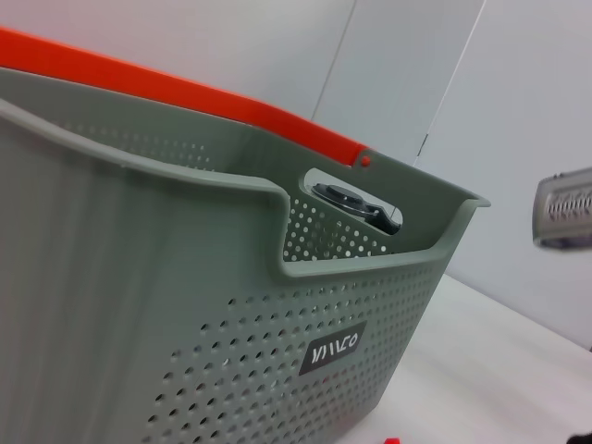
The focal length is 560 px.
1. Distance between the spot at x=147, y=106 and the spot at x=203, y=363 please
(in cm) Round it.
28
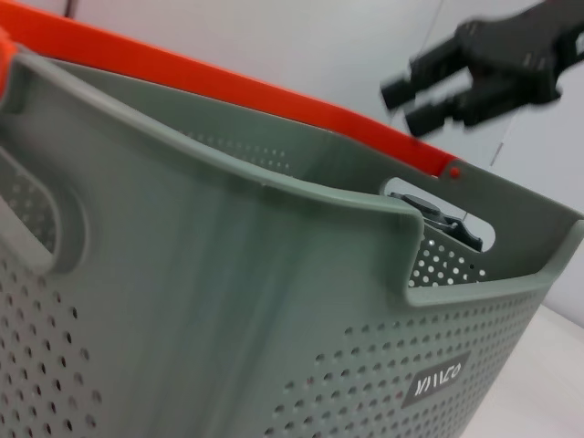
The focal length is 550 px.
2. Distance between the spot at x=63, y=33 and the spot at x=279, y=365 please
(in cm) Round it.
25
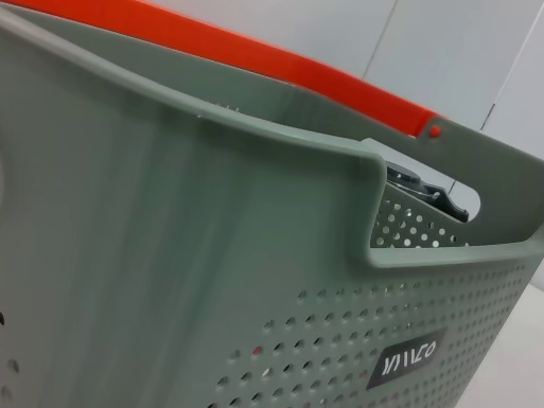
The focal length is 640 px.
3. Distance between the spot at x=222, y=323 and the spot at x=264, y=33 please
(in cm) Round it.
38
